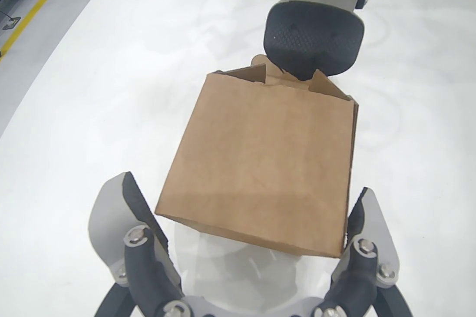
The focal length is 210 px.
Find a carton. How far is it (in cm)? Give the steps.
Pixel: (263, 163)
Edges: (184, 131), (350, 172)
Size in the image = √((350 − 184)² + (172 − 131)²) = 171 px
Physical size ≈ 8.4 cm
Depth = focal length × physical size ÷ size in the image = 210 × 8.4 ÷ 171 = 10.3 cm
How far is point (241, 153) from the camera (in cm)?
9.8
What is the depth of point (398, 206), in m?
0.17
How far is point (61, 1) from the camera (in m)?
1.29
